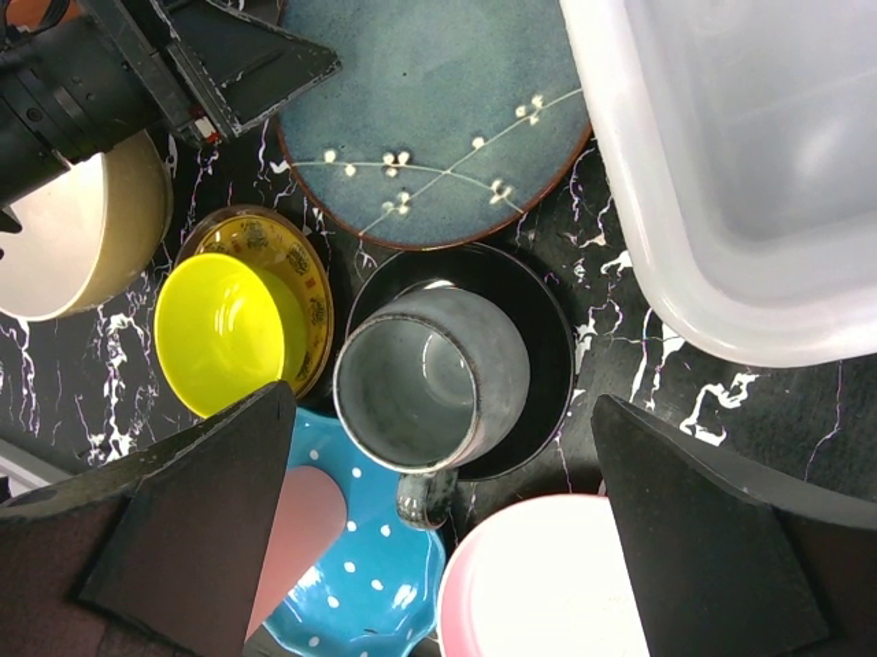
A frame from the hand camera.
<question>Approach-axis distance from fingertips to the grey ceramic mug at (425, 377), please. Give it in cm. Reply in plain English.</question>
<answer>The axial distance from the jaws to the grey ceramic mug at (425, 377) is 12.1 cm.</answer>
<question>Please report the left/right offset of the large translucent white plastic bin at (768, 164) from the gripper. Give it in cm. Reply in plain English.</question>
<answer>The left/right displacement of the large translucent white plastic bin at (768, 164) relative to the tool tip is 16.2 cm to the right.</answer>
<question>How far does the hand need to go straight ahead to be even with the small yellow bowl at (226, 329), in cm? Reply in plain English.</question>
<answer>Moving straight along its axis, the tool tip reaches the level of the small yellow bowl at (226, 329) after 17.8 cm.</answer>
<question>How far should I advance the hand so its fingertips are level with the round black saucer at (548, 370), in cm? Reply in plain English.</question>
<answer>In the pointing direction, the distance still to close between the jaws and the round black saucer at (548, 370) is 9.8 cm.</answer>
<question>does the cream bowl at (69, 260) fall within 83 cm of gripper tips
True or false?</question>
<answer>true</answer>
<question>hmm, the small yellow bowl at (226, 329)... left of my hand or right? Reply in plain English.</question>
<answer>To bring the tool in line with the small yellow bowl at (226, 329), nudge it left.</answer>
